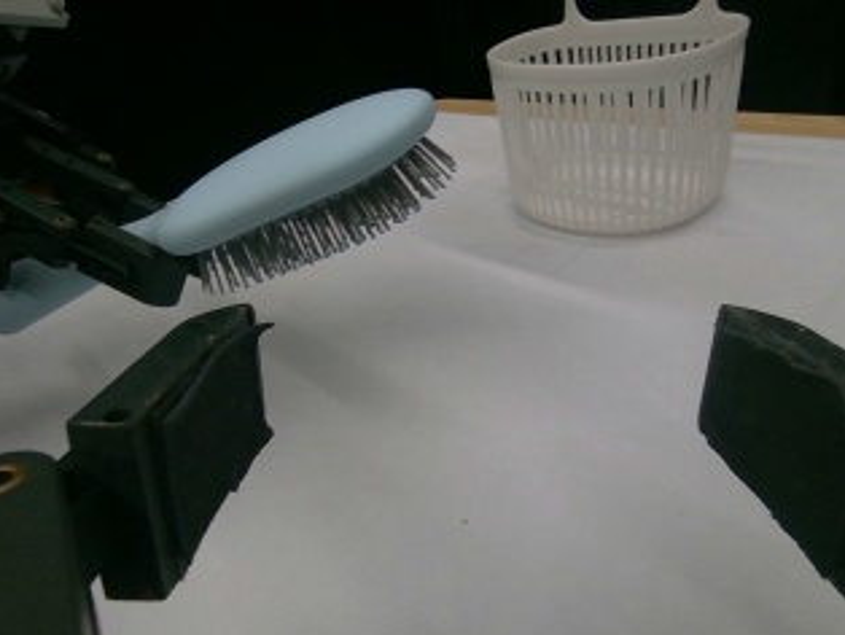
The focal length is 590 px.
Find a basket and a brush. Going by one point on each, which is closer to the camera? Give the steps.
Basket: pixel (614, 87), depth ≈ 27.0 cm
Brush: pixel (335, 181), depth ≈ 20.7 cm
Depths: 20.7 < 27.0
Closer: brush
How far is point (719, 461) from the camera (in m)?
0.19
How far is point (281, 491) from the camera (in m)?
0.22
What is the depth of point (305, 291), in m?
0.34
